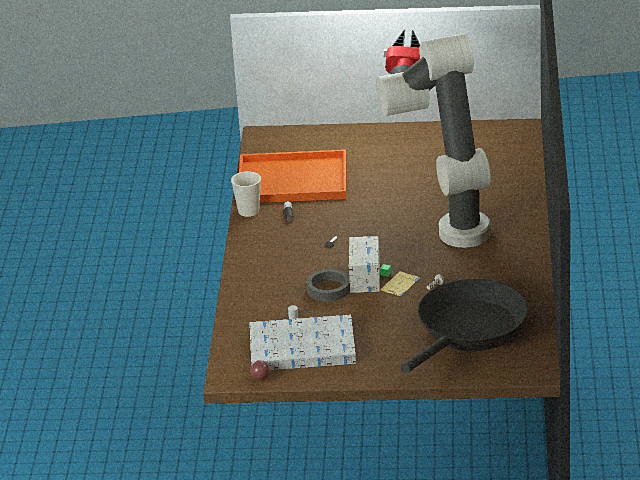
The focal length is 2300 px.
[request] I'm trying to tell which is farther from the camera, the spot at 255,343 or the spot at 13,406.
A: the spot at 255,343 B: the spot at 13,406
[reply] B: the spot at 13,406
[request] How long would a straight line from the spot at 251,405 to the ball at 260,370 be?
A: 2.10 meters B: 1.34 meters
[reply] B: 1.34 meters
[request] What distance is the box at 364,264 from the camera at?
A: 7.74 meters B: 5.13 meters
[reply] B: 5.13 meters
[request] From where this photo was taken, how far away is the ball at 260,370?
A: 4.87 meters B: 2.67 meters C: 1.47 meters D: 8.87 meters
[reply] A: 4.87 meters
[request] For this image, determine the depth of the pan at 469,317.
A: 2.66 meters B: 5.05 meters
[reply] B: 5.05 meters
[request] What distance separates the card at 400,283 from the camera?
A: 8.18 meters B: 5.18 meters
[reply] B: 5.18 meters
